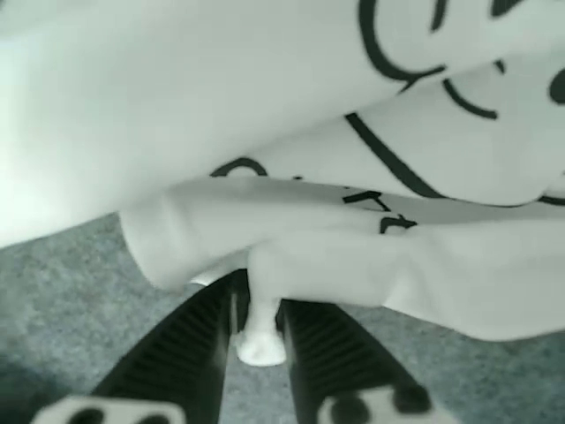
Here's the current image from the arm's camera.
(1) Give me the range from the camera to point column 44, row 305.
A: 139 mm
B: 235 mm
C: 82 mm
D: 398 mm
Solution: A
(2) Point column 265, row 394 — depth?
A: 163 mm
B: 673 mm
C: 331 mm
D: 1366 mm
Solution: A
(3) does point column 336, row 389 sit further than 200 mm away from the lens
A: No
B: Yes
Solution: A
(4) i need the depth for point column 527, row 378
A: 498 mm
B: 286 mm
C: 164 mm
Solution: C
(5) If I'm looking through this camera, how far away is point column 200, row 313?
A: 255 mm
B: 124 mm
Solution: B
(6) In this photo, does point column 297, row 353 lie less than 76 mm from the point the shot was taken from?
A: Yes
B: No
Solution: B
